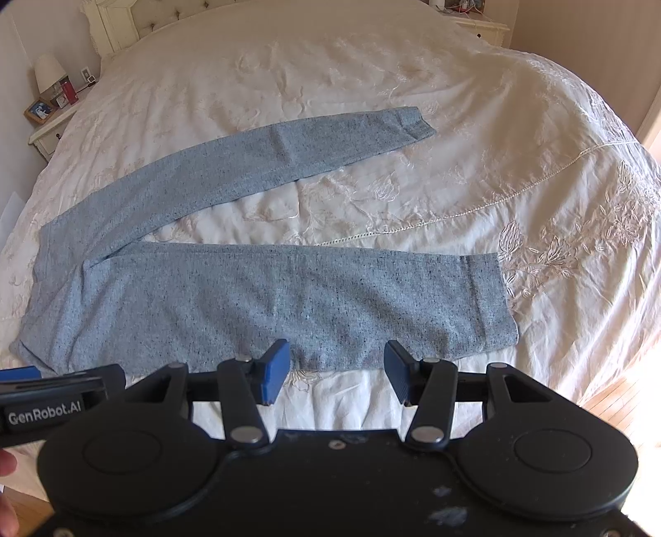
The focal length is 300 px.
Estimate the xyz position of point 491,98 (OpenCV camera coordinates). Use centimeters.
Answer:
(34.2, -38.5, 55.1)

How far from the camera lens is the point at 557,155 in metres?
0.420

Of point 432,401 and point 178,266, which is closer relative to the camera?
point 432,401

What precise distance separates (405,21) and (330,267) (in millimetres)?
1201

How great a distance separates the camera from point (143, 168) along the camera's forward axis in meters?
0.540

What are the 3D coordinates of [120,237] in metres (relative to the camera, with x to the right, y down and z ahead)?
(-0.381, -0.054, 0.429)

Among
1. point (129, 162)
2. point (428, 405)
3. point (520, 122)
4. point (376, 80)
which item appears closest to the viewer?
point (428, 405)

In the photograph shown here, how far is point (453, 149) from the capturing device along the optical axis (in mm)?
526

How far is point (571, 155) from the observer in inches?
15.77

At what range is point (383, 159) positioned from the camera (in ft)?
1.731

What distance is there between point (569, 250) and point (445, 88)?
1.622 ft

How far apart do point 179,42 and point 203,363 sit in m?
1.439

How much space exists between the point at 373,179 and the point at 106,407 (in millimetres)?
499

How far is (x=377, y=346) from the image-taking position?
1.188 ft

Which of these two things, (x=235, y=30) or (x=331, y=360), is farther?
(x=235, y=30)

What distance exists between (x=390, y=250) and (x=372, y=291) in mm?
71

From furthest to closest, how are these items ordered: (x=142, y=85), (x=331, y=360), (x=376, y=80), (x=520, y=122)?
(x=142, y=85) → (x=376, y=80) → (x=520, y=122) → (x=331, y=360)

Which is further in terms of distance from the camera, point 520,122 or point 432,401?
point 520,122

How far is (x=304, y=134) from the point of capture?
22.19 inches

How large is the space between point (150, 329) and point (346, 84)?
683 mm

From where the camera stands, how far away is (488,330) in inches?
13.89

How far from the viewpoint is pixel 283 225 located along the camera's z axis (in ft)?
1.492

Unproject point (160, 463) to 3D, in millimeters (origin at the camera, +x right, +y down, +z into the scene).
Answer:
(-34, 36, 41)
